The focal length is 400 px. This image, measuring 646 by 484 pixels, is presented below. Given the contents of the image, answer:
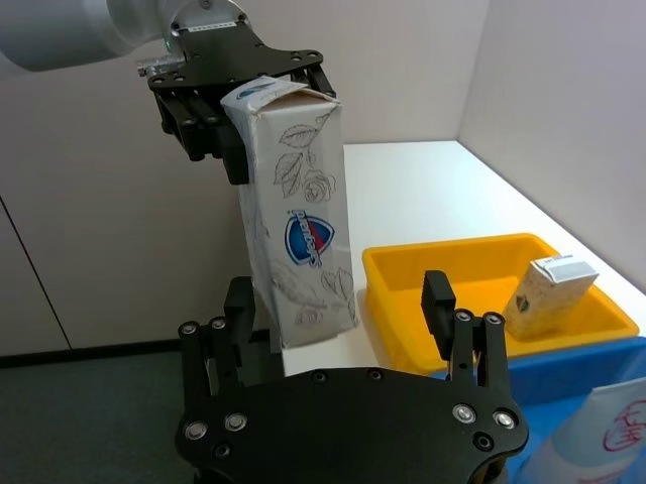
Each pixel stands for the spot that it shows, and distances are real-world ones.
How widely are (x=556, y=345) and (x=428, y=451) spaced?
31.7 cm

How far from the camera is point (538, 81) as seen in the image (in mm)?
651

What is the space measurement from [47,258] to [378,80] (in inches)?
39.87

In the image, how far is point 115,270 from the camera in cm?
116.0

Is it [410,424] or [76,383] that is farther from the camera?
[76,383]

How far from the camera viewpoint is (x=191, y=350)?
0.476 feet

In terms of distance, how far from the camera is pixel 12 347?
129.8cm

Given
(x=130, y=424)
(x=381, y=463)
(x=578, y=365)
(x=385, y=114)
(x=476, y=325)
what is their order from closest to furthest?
1. (x=381, y=463)
2. (x=476, y=325)
3. (x=578, y=365)
4. (x=385, y=114)
5. (x=130, y=424)

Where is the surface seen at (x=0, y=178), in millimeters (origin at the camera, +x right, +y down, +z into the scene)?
(-791, -151, 958)

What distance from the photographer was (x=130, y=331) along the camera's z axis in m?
1.32

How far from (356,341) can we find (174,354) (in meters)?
1.12

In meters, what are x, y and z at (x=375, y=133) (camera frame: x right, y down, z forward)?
(0.122, -0.256, 0.947)

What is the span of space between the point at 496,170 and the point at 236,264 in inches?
29.72

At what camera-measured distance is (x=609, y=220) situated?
0.56m

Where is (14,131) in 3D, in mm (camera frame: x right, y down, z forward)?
(-709, -249, 897)

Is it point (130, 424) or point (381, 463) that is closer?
point (381, 463)

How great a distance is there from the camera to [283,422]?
10.6 cm

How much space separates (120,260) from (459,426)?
120.9 centimetres

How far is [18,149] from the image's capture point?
3.023 feet

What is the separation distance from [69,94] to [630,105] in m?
1.03

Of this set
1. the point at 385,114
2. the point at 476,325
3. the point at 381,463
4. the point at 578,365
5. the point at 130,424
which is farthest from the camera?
the point at 130,424

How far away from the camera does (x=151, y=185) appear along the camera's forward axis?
1.01 m

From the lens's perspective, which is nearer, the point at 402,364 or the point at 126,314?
the point at 402,364
